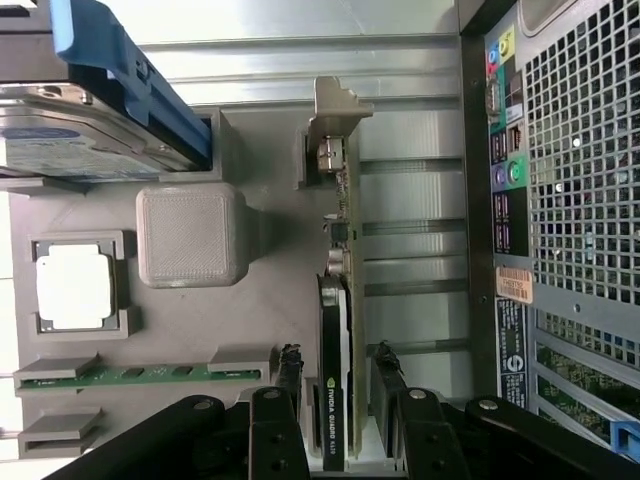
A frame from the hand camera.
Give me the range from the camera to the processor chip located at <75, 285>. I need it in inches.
The processor chip located at <75, 285> sits about 9.0 inches away.

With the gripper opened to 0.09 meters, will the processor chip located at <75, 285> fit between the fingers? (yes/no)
Yes.

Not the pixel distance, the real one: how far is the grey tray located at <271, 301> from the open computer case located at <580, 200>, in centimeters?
About 17.3 centimeters.

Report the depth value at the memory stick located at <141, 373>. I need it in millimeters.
Looks like 232 millimeters.

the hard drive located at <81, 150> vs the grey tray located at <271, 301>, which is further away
That's the grey tray.

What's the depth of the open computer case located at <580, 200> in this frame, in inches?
6.5 inches, roughly.

